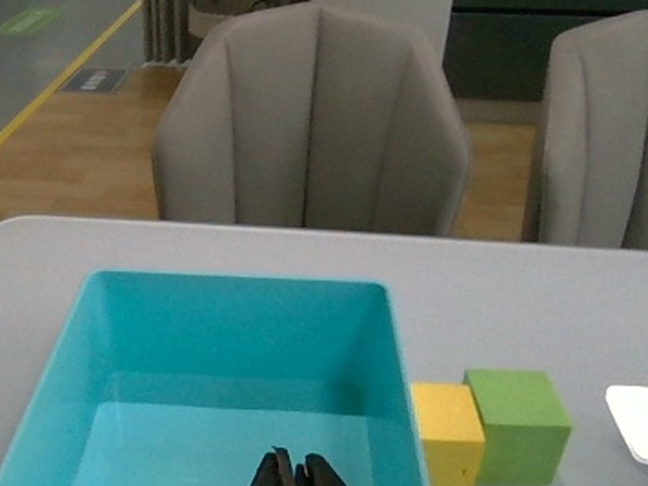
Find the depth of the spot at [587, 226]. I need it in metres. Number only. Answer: 1.063
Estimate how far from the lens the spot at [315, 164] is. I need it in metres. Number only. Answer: 0.994
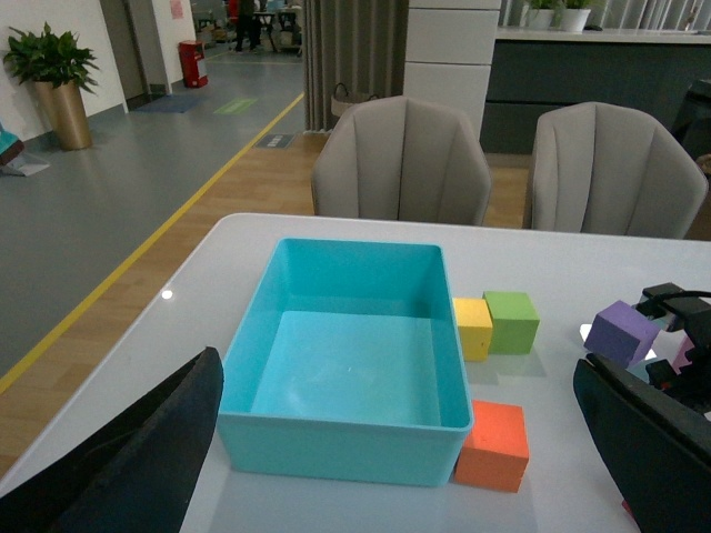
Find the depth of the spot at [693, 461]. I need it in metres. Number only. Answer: 0.070
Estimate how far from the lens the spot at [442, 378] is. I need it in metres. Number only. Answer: 0.523
